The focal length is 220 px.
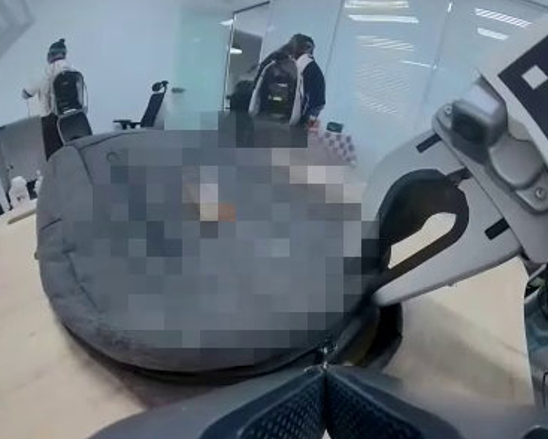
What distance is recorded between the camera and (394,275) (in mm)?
121

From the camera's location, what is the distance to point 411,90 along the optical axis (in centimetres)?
166.1

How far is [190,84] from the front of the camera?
10.529ft

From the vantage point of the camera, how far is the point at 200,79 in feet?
10.742

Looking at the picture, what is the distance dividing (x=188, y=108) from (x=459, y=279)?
395.2cm

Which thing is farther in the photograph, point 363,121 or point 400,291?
point 363,121

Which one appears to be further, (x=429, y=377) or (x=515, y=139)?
(x=429, y=377)

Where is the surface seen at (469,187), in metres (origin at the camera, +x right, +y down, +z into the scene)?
(0.102, -0.022, 0.094)

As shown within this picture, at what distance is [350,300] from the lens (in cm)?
12.6

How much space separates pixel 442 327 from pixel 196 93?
400.0 centimetres

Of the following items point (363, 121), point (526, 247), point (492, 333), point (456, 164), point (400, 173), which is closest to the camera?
point (526, 247)

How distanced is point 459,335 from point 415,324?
0.053 meters

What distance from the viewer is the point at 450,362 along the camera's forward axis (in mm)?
137

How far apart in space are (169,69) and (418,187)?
151.61 inches

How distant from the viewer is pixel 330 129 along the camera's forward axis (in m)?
2.157

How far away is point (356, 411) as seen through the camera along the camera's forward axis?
69mm

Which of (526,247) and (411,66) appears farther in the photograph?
(411,66)

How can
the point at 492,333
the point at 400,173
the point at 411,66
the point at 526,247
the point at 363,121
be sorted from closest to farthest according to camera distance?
the point at 526,247
the point at 400,173
the point at 492,333
the point at 411,66
the point at 363,121

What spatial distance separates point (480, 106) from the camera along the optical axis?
0.076m

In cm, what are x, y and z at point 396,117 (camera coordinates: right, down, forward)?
(106.8, -97.9, 182.4)

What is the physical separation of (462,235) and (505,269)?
0.374m

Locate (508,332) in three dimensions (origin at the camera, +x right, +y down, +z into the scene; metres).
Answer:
(0.277, 0.127, 0.157)

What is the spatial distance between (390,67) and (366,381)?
7.971 ft
